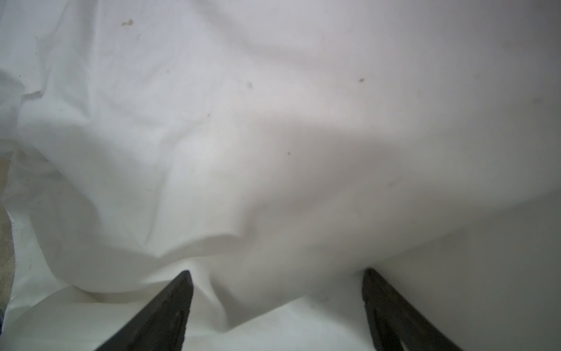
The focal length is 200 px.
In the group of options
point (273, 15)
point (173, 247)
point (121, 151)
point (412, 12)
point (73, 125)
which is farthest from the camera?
point (73, 125)

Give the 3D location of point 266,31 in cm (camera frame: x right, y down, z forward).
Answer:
(-0.7, -7.8, 11.6)

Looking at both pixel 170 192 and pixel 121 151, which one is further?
pixel 121 151

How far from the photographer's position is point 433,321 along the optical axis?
0.087 meters

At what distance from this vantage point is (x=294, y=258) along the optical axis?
0.112 m

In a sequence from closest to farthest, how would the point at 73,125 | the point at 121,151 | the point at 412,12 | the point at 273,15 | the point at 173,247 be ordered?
the point at 412,12 < the point at 273,15 < the point at 173,247 < the point at 121,151 < the point at 73,125

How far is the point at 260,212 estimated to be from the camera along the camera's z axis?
0.119 metres

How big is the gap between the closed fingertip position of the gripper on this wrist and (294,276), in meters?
0.021

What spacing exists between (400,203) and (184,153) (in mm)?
136

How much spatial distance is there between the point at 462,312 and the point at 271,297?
0.089 m

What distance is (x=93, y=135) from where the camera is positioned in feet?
0.623

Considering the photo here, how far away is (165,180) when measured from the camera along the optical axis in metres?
0.148

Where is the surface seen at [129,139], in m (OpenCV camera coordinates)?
(-0.125, -0.027, 0.166)

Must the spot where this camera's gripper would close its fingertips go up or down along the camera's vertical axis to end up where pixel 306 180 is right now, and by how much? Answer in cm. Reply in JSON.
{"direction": "up", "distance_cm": 4.7}

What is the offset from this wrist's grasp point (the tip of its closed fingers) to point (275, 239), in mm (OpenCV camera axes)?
(0, -14, 21)

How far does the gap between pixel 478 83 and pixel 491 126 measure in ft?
0.057

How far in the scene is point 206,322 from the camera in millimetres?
133

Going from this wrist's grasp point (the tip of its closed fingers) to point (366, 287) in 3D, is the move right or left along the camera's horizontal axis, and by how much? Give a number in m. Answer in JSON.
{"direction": "right", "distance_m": 0.043}

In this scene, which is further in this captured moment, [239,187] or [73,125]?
[73,125]

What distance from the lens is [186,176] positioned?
140 mm

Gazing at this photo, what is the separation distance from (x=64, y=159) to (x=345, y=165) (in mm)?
289

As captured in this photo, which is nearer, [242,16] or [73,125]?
[242,16]

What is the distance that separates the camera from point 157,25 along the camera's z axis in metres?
0.154

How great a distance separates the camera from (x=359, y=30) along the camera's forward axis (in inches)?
3.81

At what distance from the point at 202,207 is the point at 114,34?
176 mm

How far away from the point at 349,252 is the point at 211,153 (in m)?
0.100

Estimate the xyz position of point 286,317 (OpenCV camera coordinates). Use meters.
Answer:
(0.005, 0.077, 0.113)
